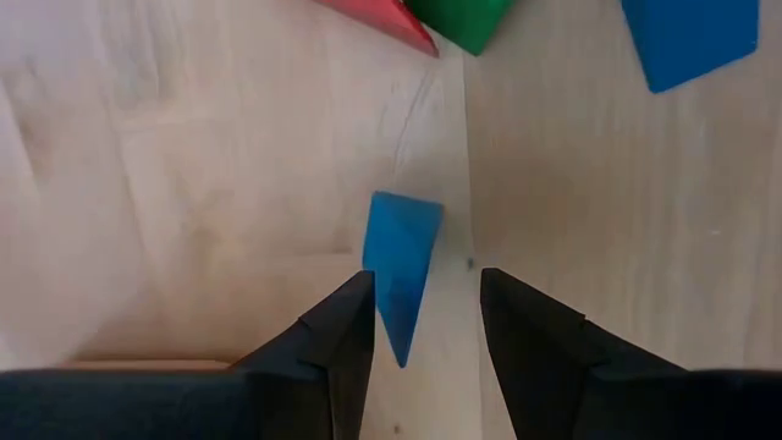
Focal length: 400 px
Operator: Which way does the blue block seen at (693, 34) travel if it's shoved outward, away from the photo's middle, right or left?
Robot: right
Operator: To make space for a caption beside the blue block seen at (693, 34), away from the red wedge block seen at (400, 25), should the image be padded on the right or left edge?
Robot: right
